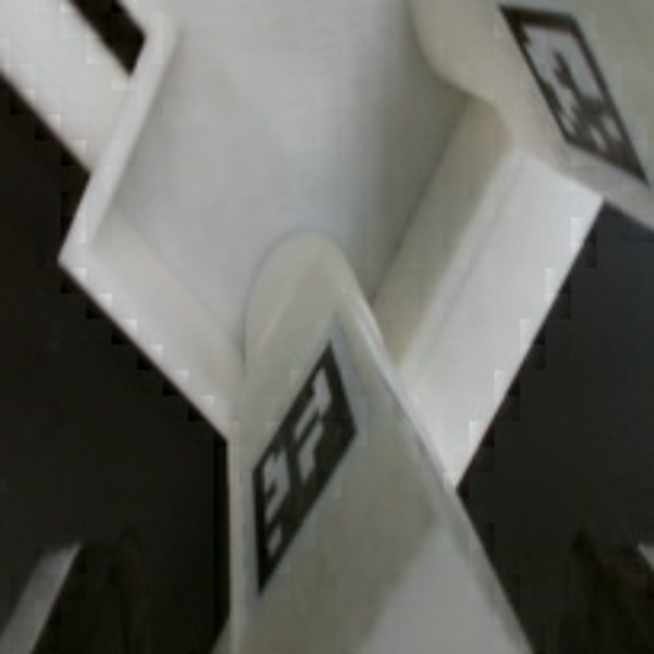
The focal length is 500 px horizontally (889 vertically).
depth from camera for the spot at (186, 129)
12.3 centimetres
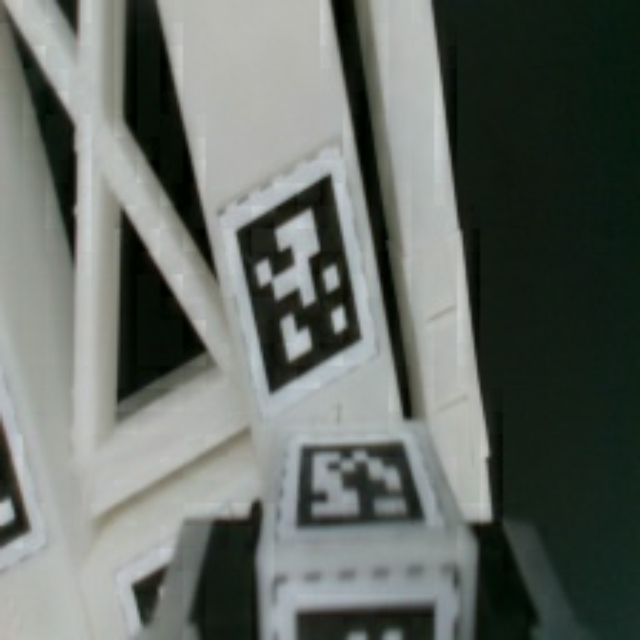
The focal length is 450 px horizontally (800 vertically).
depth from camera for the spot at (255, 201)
9.5 centimetres
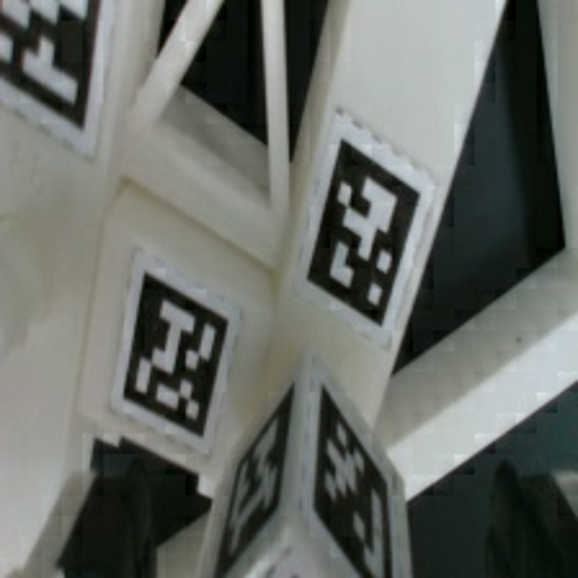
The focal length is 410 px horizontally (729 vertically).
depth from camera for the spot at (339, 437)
8.4 centimetres
